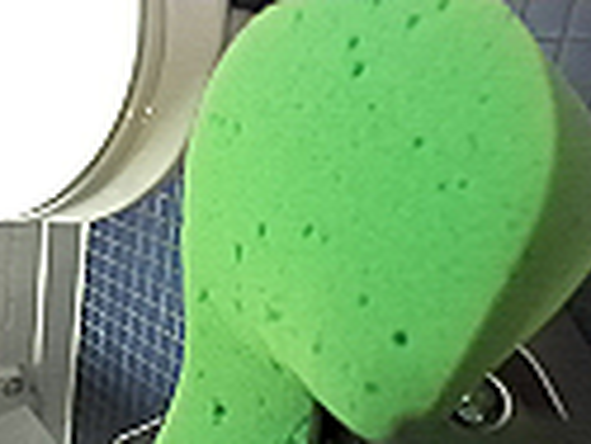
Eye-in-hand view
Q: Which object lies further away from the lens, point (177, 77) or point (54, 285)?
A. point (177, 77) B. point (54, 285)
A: B.
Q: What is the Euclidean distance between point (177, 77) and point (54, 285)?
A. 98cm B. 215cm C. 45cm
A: A.
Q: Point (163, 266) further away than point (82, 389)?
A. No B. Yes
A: A.
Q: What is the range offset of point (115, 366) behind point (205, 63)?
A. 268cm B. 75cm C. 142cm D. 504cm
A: B.
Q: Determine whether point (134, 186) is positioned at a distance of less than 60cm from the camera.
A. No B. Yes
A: B.
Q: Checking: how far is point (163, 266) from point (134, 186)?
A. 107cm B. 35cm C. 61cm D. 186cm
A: C.
